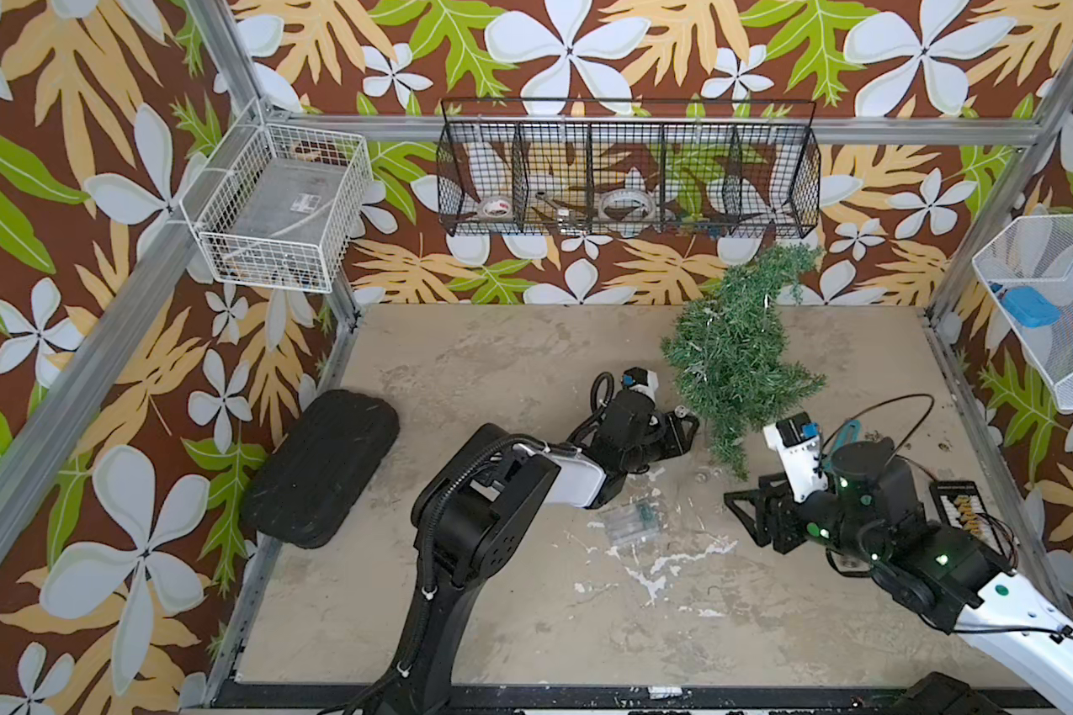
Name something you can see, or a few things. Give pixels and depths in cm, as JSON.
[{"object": "black wire basket", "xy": [520, 164], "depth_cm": 98.1}, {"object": "black oval pad", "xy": [309, 483], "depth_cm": 91.8}, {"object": "blue object in basket", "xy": [1032, 309], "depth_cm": 86.7}, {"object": "clear battery box", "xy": [642, 521], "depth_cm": 94.3}]
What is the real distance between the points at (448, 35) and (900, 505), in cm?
82.6
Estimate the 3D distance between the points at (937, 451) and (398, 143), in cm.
102.4
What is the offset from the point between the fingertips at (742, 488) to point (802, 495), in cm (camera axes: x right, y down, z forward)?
4.7, -1.0, -9.2
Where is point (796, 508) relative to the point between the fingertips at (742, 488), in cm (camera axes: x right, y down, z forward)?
3.9, 0.4, -9.7
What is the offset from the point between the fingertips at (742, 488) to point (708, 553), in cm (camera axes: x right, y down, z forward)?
-2.1, 12.3, 14.3
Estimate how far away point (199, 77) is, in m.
0.826
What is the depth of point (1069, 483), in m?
0.915
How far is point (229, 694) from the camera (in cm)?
81.6
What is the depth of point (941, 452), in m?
1.034
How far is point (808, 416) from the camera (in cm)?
68.6
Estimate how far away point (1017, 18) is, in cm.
85.0
